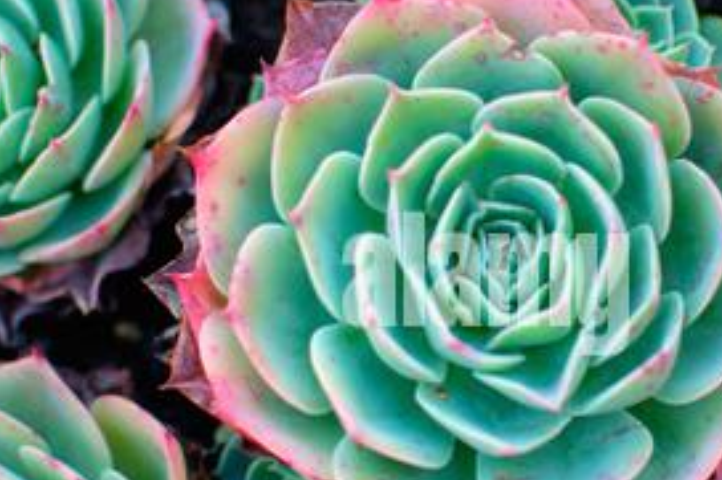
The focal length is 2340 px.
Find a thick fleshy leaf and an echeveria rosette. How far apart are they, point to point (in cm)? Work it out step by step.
Thick fleshy leaf: pixel (277, 316), depth ≈ 47.7 cm
Echeveria rosette: pixel (481, 163), depth ≈ 47.7 cm
Difference across the image ≈ 5.2 cm
Depth difference = 47.7 - 47.7 = 0.0 cm
Total distance = √(difference across the image² + depth difference²) = √(5.2² + 0.0²) = 5.2 cm
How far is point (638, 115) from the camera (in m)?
0.475
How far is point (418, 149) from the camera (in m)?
0.473
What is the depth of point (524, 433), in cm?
46.7
